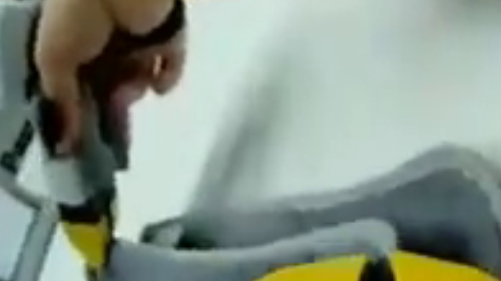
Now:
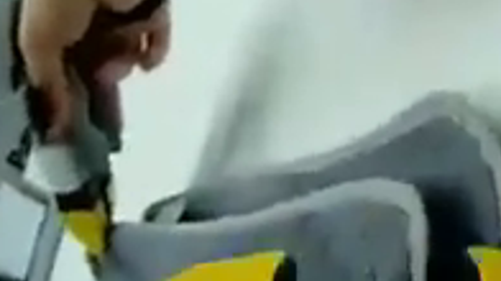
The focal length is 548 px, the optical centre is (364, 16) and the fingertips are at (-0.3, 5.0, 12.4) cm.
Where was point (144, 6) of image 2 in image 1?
[161, 31]
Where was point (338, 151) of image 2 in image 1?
[344, 192]
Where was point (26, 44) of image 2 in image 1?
[42, 58]
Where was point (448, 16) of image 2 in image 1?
[458, 67]
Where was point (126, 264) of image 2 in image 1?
out of view
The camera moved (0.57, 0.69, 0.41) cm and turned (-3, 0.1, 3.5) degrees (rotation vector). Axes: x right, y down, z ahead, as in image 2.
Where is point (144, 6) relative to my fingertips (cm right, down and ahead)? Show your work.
In image 1: (161, 31)
Lens distortion: too large to triangulate
Estimated depth ≈ 31.5 cm
Right of the camera ≈ -13.4 cm
Down from the camera ≈ -0.6 cm
Offset = (right, down, depth) - fingertips = (-13.4, -0.6, 31.5) - (-0.3, 5.0, 12.4) = (-13.1, -5.6, 19.1) cm
Would the fingertips close on that exact spot? no
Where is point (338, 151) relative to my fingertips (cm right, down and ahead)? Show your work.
In image 1: (344, 192)
Lens distortion: small
With the camera's turn undone = (344, 192) rotated by (3, -0.1, -3.5) degrees = (353, 162)
Shift in x = 353 - 338 = 15 px
Pixels from centre = 353 - 364 = -11 px
Depth = (focal length * move right - pixels from centre * move ahead) / shift = (548 * 0.57 - (-11) * 0.41) / 15 = (312.36 - (-4.51)) / 15 = 316.87 / 15 = 21.1 cm
Right of the camera = (x - centre x) * depth / focal length = (338 - 364) * 21.1 / 548 = -1.0 cm
Down from the camera = (y - centre y) * depth / focal length = (151 - 16) * 21.1 / 548 = 5.2 cm
Offset = (right, down, depth) - fingertips = (-1.0, 5.2, 21.1) - (-0.3, 5.0, 12.4) = (-0.7, 0.2, 8.7) cm
Would the fingertips close on that exact spot? no
